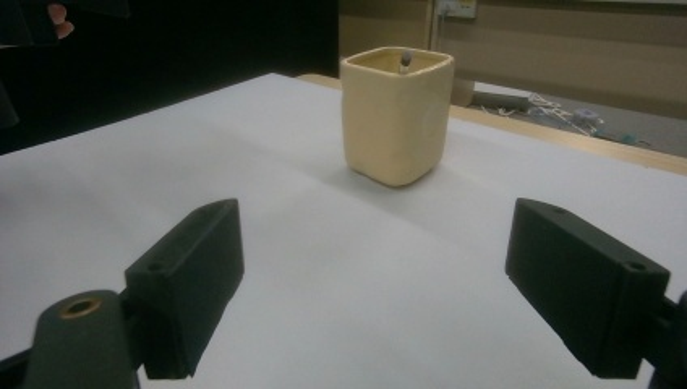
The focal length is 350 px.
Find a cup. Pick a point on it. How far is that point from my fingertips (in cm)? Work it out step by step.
Where the fingertips would meet: at (370, 215), depth: about 11.2 cm
Cup: at (397, 94), depth: about 28.3 cm
Forward = object depth - fingertip depth = 28.3 - 11.2 = 17.1 cm
Right of the fingertips: about 3.5 cm
Down from the fingertips: about -8.7 cm
Straight-line distance = sqrt(forward^2 + right^2 + down^2) = sqrt(17.1^2 + 3.5^2 + (-8.7)^2) = 19.5 cm
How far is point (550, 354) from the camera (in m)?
0.19
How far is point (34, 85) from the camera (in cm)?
64.4
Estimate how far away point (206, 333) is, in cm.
7.9
